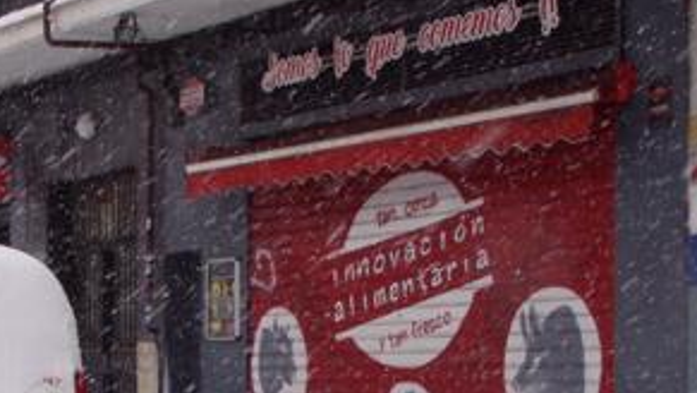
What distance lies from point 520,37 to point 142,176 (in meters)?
5.40

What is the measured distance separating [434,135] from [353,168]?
3.29ft

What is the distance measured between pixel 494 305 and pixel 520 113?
1.51 metres

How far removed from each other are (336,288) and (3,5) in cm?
583

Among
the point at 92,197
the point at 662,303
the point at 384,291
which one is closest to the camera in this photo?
the point at 662,303

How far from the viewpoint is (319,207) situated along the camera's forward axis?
1392 centimetres

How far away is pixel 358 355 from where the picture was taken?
1342 centimetres

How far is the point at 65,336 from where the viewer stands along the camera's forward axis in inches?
367

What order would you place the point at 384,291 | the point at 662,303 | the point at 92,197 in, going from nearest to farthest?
1. the point at 662,303
2. the point at 384,291
3. the point at 92,197

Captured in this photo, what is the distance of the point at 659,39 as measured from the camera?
422 inches

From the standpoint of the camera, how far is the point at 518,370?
11869mm

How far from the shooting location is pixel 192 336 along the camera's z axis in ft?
51.5

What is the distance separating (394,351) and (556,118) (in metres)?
2.78

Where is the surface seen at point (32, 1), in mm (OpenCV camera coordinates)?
(-3201, -1985, 16842)

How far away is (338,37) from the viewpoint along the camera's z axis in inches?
528

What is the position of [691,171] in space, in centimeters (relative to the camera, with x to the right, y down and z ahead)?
(207, -15, 1041)

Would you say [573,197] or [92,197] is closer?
[573,197]

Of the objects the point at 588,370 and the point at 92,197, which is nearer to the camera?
the point at 588,370

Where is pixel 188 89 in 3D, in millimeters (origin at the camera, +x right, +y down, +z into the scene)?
(-1467, -978, 15291)

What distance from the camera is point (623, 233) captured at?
1103 centimetres

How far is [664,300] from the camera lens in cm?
1065

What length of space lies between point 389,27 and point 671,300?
347 cm

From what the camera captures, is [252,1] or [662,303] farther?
[252,1]
